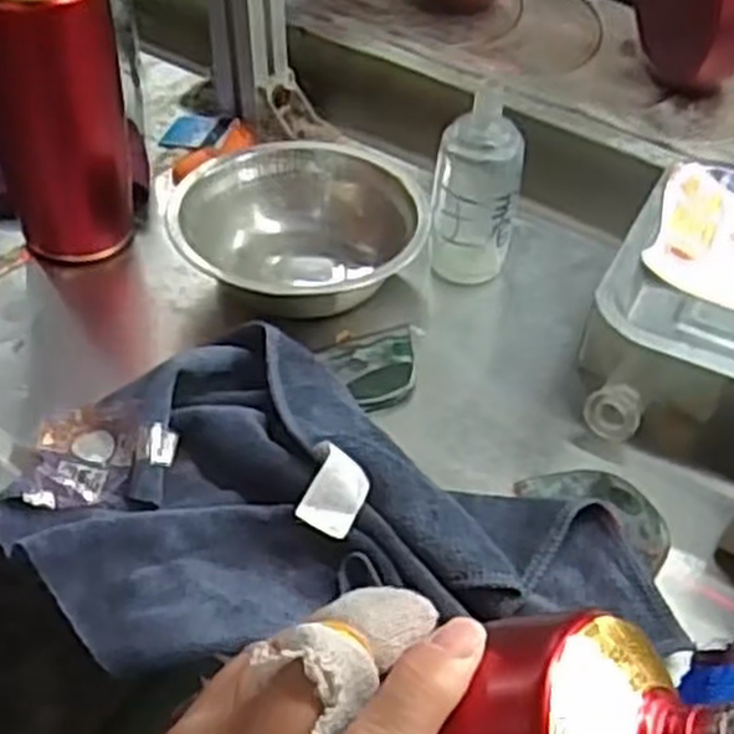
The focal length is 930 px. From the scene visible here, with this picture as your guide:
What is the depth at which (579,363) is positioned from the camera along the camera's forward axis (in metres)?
0.595

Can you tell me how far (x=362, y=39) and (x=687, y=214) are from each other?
1.147 ft

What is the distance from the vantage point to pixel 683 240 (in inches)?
23.47

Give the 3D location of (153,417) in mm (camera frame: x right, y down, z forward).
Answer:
(-115, 30, 503)

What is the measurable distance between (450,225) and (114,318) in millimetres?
239

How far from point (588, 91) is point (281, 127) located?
0.244m

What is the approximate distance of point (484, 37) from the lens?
2.823 feet

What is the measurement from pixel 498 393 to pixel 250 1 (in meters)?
0.348

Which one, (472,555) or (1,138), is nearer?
(472,555)

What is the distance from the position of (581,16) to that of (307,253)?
38.4 cm

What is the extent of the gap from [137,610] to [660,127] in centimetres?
54.6

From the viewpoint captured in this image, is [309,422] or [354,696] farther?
[309,422]

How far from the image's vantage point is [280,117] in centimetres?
77.1

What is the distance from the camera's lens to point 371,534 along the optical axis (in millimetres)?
454

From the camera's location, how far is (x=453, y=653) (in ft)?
0.747

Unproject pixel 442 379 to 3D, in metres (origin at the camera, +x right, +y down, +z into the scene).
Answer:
(0.048, 0.011, 0.592)

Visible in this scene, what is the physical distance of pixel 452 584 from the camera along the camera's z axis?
0.432 metres

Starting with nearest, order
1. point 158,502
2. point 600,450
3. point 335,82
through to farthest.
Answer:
point 158,502 → point 600,450 → point 335,82

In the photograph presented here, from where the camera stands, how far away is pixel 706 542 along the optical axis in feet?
1.622

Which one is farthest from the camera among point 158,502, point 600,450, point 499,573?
point 600,450

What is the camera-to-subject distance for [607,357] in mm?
579

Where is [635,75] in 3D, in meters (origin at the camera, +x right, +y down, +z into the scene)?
(0.223, -0.233, 0.830)
